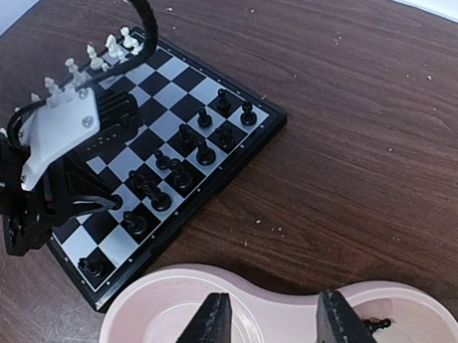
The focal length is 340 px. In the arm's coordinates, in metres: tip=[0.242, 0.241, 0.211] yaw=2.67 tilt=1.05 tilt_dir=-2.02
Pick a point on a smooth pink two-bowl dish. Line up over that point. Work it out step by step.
Smooth pink two-bowl dish: at (147, 318)
Going straight down, the gripper lands at: (284, 329)
Gap right in the image: about -0.115 m
Gap up in the image: about 0.004 m
Image right, in the arm's axes = (cos(yaw), sin(yaw)) = (cos(2.67), sin(2.67)) = (-0.891, 0.454)
Image up, in the arm's axes = (-sin(yaw), cos(yaw)) = (-0.454, -0.891)
Move = gap right * image right + gap up * image up = -0.115 * (-0.891, 0.454) + 0.004 * (-0.454, -0.891) = (0.101, -0.056) m
Goal = tip + move = (0.242, 0.241) + (0.101, -0.056) = (0.343, 0.185) m
Distance to move = sqrt(0.101^2 + (-0.056)^2) = 0.115 m
Lined up to begin with (within 0.02 m)? 0.115 >= 0.02, so no
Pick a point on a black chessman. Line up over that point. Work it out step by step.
Black chessman: at (205, 120)
Going straight down, the gripper lands at: (284, 329)
Gap right in the image: about -0.078 m
Gap up in the image: about 0.208 m
Image right, in the arm's axes = (cos(yaw), sin(yaw)) = (cos(2.67), sin(2.67)) = (-0.891, 0.454)
Image up, in the arm's axes = (-sin(yaw), cos(yaw)) = (-0.454, -0.891)
Move = gap right * image right + gap up * image up = -0.078 * (-0.891, 0.454) + 0.208 * (-0.454, -0.891) = (-0.025, -0.221) m
Goal = tip + move = (0.242, 0.241) + (-0.025, -0.221) = (0.217, 0.020) m
Distance to move = sqrt((-0.025)^2 + (-0.221)^2) = 0.222 m
Lined up to begin with (within 0.02 m)? 0.222 >= 0.02, so no
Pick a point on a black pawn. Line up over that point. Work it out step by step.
Black pawn: at (249, 117)
Going straight down, the gripper lands at: (284, 329)
Gap right in the image: about -0.031 m
Gap up in the image: about 0.213 m
Image right, in the arm's axes = (cos(yaw), sin(yaw)) = (cos(2.67), sin(2.67)) = (-0.891, 0.454)
Image up, in the arm's axes = (-sin(yaw), cos(yaw)) = (-0.454, -0.891)
Move = gap right * image right + gap up * image up = -0.031 * (-0.891, 0.454) + 0.213 * (-0.454, -0.891) = (-0.069, -0.204) m
Goal = tip + move = (0.242, 0.241) + (-0.069, -0.204) = (0.173, 0.037) m
Distance to move = sqrt((-0.069)^2 + (-0.204)^2) = 0.215 m
Lined up to begin with (within 0.02 m)? 0.215 >= 0.02, so no
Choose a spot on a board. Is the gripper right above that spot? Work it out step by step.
Board: at (171, 85)
Going straight down, the gripper lands at: (284, 329)
Gap right in the image: about -0.128 m
Gap up in the image: about 0.266 m
Image right, in the arm's axes = (cos(yaw), sin(yaw)) = (cos(2.67), sin(2.67)) = (-0.891, 0.454)
Image up, in the arm's axes = (-sin(yaw), cos(yaw)) = (-0.454, -0.891)
Move = gap right * image right + gap up * image up = -0.128 * (-0.891, 0.454) + 0.266 * (-0.454, -0.891) = (-0.007, -0.295) m
Goal = tip + move = (0.242, 0.241) + (-0.007, -0.295) = (0.235, -0.054) m
Distance to move = sqrt((-0.007)^2 + (-0.295)^2) = 0.295 m
Lined up (within 0.02 m)? 0.295 >= 0.02, so no
